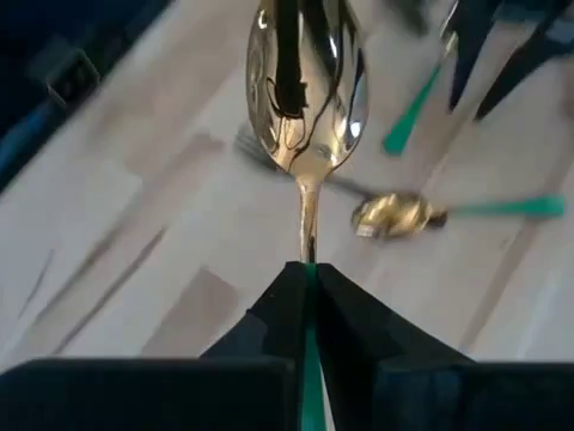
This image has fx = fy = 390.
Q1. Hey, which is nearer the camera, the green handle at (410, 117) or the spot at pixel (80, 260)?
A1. The spot at pixel (80, 260)

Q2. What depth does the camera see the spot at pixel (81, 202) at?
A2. 34.1 cm

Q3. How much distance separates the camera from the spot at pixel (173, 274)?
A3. 33.3 cm

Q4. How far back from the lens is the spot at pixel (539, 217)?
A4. 36.8 cm

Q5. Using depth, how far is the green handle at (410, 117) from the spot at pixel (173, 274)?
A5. 26.7 cm

